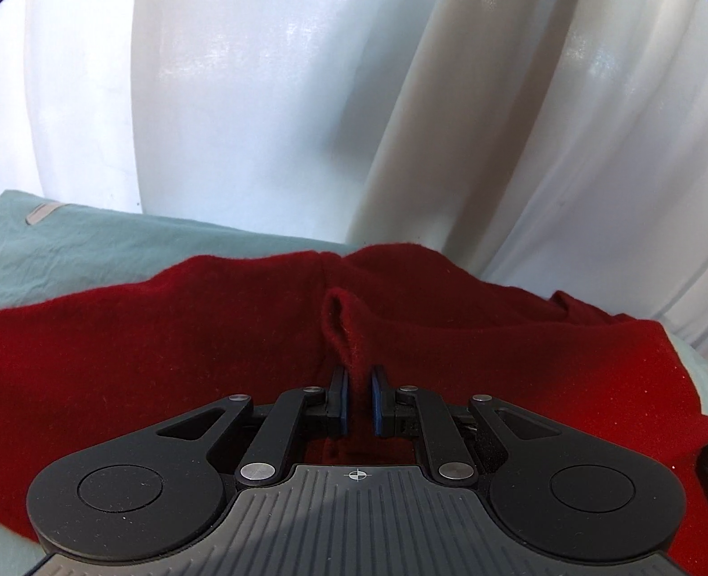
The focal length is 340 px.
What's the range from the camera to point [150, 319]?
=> 150 mm
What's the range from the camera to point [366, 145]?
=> 252 mm
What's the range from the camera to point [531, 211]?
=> 284 mm
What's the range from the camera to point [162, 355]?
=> 141 mm
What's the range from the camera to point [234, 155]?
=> 255 mm
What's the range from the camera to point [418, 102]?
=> 214 mm
